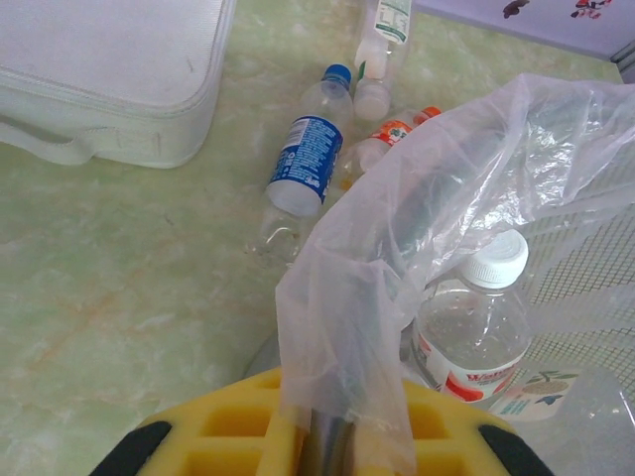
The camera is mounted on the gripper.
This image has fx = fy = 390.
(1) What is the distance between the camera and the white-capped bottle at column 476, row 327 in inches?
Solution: 8.2 inches.
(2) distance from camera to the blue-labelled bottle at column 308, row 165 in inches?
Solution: 13.5 inches.
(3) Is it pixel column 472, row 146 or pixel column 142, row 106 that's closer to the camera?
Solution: Pixel column 472, row 146.
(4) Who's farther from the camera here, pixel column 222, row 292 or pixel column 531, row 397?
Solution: Pixel column 222, row 292.
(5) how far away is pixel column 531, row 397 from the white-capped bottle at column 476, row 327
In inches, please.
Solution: 2.5 inches.
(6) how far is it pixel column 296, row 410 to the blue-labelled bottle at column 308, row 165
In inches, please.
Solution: 11.5 inches.
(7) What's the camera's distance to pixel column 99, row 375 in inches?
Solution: 11.4 inches.
